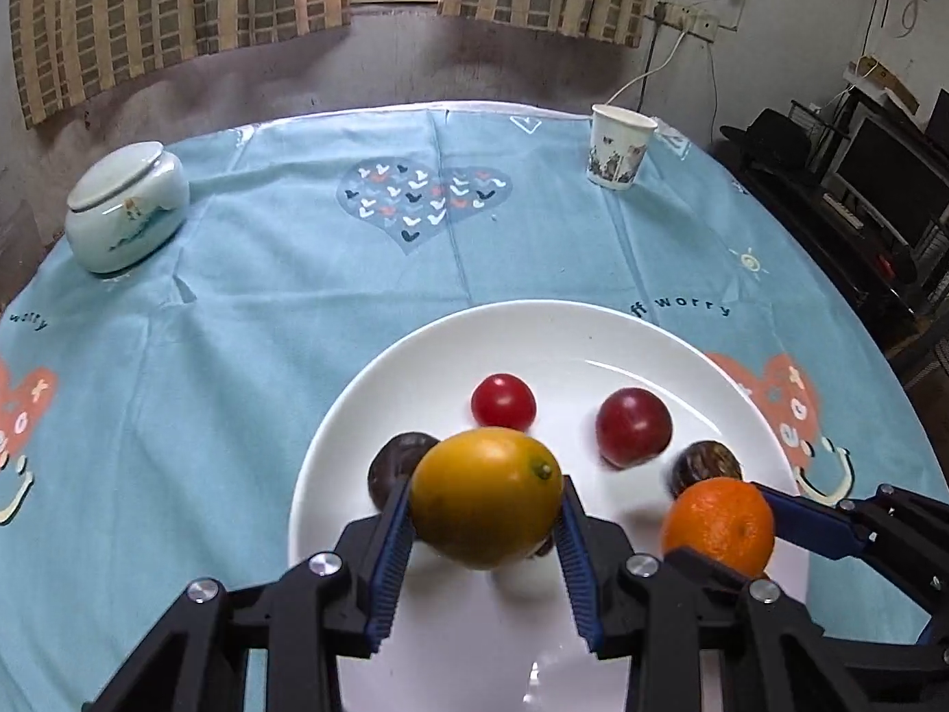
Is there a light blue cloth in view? Yes
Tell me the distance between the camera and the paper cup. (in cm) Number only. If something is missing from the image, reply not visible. 36.9
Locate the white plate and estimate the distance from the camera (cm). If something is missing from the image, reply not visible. (414, 663), 14.6 centimetres
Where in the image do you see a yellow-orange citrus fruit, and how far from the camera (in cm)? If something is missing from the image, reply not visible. (486, 496), 9.3 centimetres
